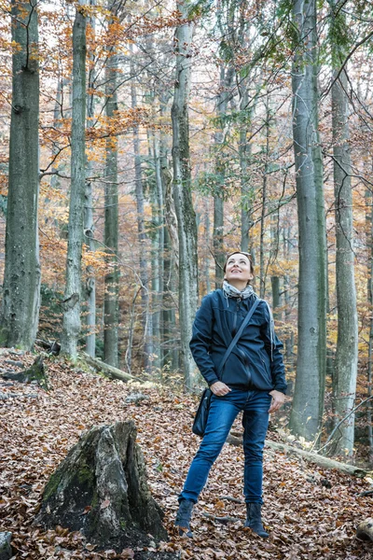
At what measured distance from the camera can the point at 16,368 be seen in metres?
8.59

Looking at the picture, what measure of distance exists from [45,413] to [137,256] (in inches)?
653

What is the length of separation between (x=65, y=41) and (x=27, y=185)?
14.1 feet

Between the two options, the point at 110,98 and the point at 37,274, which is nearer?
the point at 37,274

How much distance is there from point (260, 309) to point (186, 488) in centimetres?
138

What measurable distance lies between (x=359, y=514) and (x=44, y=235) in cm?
1217

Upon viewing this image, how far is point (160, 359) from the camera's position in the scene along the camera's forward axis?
21562 millimetres

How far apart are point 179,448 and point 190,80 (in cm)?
741

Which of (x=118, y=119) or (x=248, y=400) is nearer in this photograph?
(x=248, y=400)

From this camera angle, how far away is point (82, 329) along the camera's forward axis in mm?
17719

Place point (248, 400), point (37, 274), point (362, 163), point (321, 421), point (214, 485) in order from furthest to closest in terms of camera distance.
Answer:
point (362, 163) → point (37, 274) → point (321, 421) → point (214, 485) → point (248, 400)

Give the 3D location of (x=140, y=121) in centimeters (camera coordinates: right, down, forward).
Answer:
(-115, -392, 1275)

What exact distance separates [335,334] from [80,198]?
11.3 metres

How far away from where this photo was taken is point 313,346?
344 inches

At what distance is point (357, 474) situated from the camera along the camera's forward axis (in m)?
6.32

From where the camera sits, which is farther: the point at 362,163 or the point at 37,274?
the point at 362,163

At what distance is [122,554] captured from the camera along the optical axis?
9.39ft

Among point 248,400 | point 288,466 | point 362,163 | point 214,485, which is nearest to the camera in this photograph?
point 248,400

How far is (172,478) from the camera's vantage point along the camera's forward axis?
15.9 feet

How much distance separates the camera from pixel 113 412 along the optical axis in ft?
24.5

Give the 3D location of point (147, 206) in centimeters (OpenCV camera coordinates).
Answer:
(-198, -375, 2630)

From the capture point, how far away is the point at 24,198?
10.0m

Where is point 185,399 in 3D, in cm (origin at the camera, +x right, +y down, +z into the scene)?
(-2, 212, 910)
